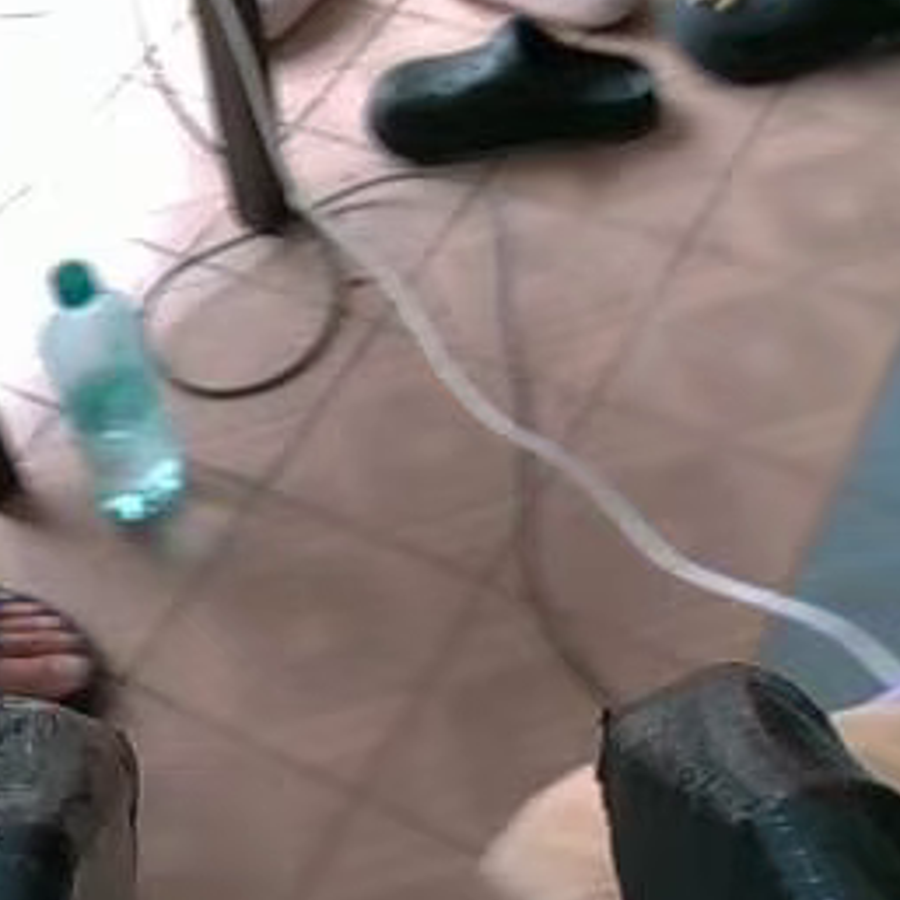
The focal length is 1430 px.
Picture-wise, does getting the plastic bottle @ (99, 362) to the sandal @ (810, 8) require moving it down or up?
Up
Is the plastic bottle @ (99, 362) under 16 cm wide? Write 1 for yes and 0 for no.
1
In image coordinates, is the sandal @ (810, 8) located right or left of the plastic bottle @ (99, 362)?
Right
